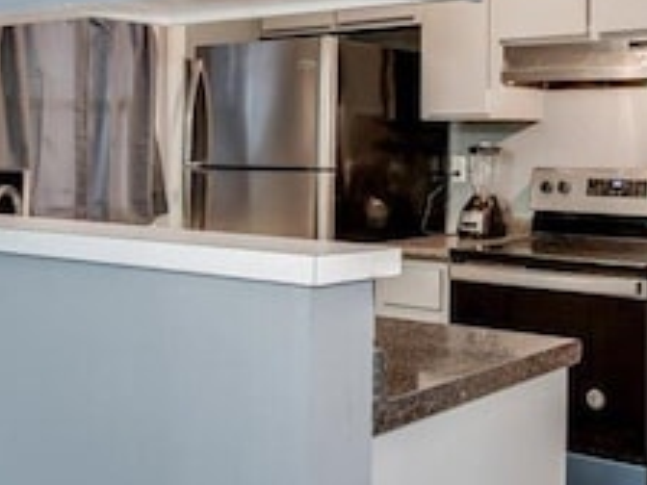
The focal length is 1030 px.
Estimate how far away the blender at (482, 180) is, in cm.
412.5
